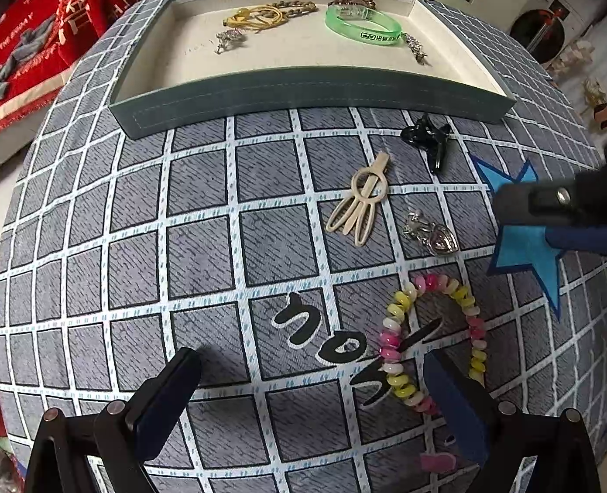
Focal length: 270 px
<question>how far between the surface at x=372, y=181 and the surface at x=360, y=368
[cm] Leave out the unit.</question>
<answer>9.6</answer>
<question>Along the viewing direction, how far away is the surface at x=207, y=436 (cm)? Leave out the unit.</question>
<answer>9.8</answer>
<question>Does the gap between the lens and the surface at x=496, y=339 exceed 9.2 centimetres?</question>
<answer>yes</answer>
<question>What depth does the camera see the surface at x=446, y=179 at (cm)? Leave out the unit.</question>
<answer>15.1</answer>
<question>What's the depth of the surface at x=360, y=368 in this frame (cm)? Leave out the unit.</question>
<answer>11.4</answer>
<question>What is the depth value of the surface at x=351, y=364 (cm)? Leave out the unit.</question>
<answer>11.4</answer>
